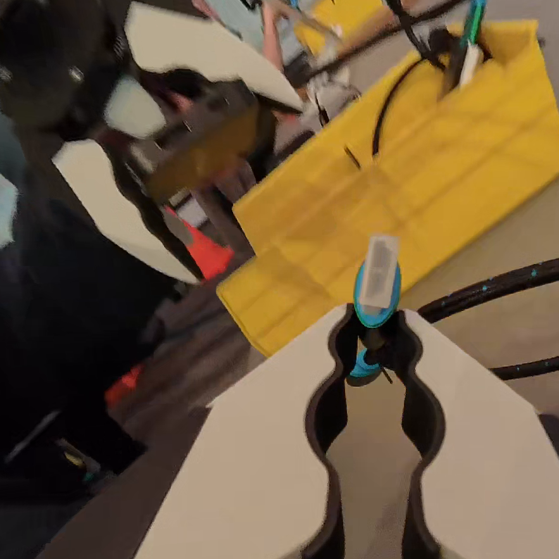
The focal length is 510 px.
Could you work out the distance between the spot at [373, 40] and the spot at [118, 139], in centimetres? 45.6 centimetres
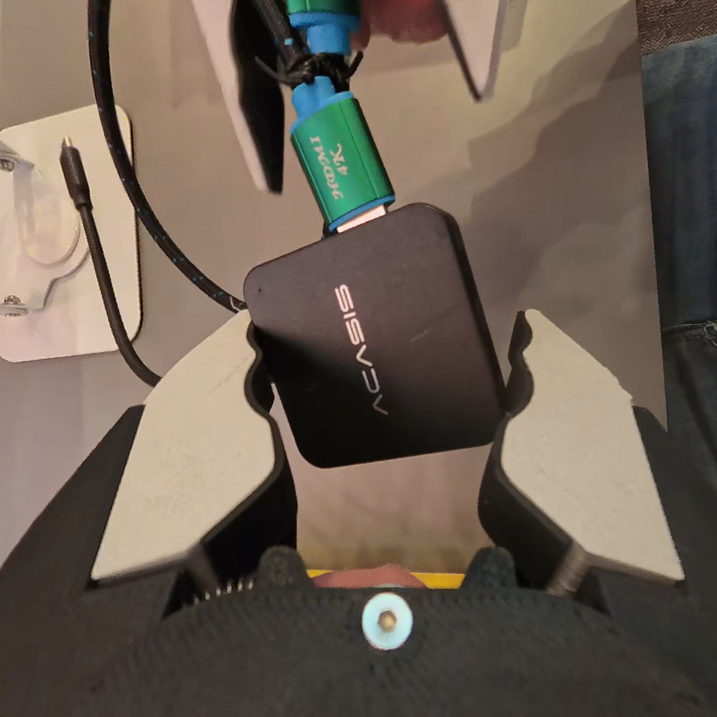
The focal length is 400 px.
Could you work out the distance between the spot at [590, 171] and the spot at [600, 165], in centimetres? 0.7 centimetres
